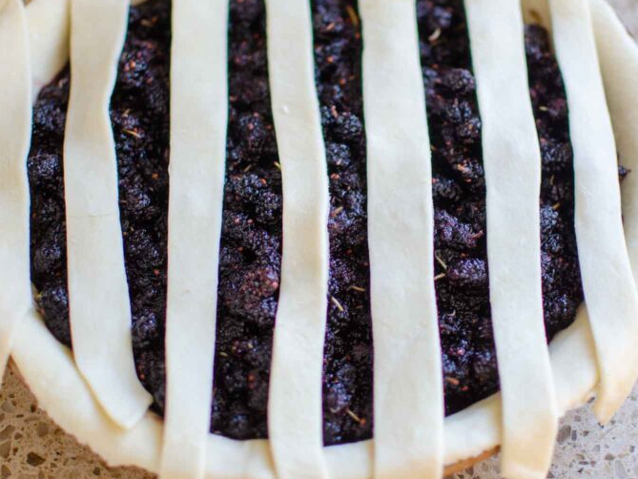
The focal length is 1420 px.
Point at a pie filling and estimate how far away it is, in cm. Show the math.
Location: (345, 197)
Edge pixels: (33, 197), (570, 202)
Size in pixels = sqrt((570 - 33)**2 + (202 - 197)**2) = 537 px
True size ~ 18.0 cm
Distance from the camera = focal length * true size / size in pixels = 1420 * 18.0 / 537 = 47.6 cm
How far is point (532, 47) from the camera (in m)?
0.509
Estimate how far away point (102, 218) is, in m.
0.463
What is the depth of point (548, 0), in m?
0.515
